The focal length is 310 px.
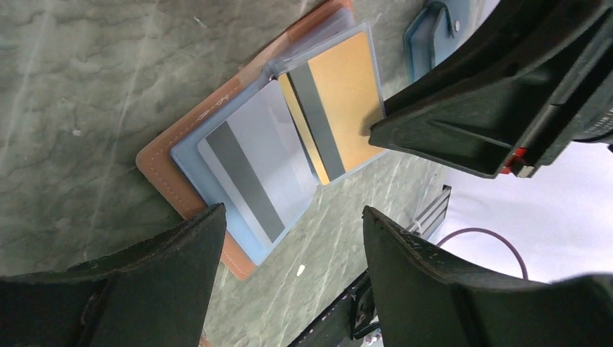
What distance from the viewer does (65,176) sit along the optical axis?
10.6 cm

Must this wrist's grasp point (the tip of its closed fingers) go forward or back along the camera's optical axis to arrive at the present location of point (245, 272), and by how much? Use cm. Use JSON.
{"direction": "forward", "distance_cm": 3.4}

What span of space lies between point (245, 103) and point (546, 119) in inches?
6.41

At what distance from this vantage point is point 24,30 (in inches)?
3.47

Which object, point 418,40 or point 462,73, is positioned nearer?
point 462,73

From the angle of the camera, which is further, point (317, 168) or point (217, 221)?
point (317, 168)

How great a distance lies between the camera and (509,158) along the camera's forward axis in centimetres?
18.2

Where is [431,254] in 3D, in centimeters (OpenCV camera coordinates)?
(3.6, 2.2, 8.8)

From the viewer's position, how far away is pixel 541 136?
17.6cm

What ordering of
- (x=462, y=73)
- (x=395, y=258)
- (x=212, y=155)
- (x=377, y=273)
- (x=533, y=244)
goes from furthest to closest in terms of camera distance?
(x=533, y=244)
(x=462, y=73)
(x=212, y=155)
(x=377, y=273)
(x=395, y=258)

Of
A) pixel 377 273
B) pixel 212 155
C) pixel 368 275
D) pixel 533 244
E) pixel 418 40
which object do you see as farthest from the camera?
pixel 533 244

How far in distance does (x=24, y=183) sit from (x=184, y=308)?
0.064 meters

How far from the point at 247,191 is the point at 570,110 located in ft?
0.578

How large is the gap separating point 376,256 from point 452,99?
0.345ft

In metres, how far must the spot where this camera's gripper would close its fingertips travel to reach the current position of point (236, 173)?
0.033

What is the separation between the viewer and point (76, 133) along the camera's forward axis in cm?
10.5

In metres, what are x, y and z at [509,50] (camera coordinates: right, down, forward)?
(0.117, -0.072, 0.178)

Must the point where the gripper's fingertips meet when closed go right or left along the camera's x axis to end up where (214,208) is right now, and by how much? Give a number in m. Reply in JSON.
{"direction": "left", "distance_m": 0.034}

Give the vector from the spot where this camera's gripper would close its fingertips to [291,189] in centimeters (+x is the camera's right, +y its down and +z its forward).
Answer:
(-0.2, -0.9, 4.0)

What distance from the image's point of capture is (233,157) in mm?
148

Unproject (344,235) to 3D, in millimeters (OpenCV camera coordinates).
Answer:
(36, 56, 294)

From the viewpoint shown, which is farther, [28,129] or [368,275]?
[368,275]

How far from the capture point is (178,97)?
0.427 ft

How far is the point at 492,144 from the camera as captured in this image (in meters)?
0.189

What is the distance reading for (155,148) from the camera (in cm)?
12.6

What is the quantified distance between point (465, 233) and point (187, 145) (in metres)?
0.654

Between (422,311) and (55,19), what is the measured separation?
5.17 inches
